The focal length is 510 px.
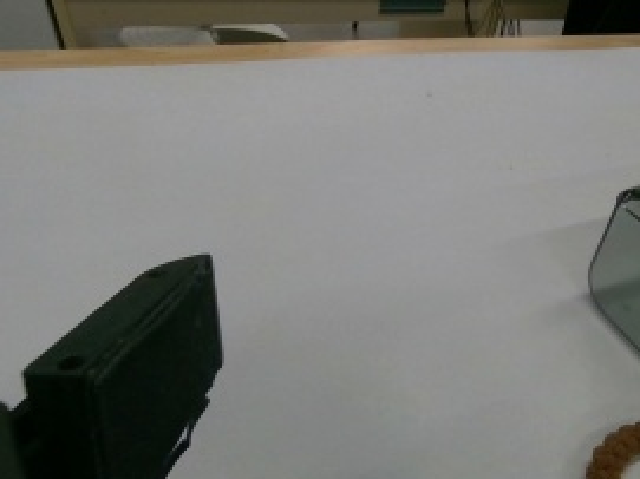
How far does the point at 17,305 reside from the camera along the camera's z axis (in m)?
0.186

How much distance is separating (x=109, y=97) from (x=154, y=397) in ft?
0.934

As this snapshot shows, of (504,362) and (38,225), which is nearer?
(504,362)

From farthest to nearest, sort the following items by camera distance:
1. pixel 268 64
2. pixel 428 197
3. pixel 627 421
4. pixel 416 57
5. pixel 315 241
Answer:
1. pixel 416 57
2. pixel 268 64
3. pixel 428 197
4. pixel 315 241
5. pixel 627 421

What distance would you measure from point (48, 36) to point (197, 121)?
1.120 metres

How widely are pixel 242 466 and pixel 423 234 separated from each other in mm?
124

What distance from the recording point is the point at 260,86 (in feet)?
1.118

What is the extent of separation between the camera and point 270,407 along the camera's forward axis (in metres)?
0.156

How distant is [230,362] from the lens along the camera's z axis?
16.9 centimetres

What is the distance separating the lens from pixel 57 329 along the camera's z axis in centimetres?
17.8

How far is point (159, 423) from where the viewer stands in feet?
0.236

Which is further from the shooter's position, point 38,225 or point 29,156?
point 29,156

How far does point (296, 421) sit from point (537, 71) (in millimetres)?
356

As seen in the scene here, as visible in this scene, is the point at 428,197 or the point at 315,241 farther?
the point at 428,197

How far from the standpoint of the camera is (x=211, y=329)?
3.53 inches

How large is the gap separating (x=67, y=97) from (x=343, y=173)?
0.562 ft

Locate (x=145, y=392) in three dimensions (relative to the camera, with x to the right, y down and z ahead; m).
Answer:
(-0.022, 0.020, 0.069)

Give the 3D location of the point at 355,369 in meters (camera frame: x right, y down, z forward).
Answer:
(0.012, 0.042, 0.167)

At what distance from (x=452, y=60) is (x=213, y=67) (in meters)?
0.185

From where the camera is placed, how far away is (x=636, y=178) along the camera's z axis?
10.62 inches

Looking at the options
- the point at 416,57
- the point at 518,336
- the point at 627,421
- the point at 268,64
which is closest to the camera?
the point at 627,421

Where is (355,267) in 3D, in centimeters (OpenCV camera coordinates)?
(1.5, 1.1, 20.5)

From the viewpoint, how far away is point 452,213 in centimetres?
23.6
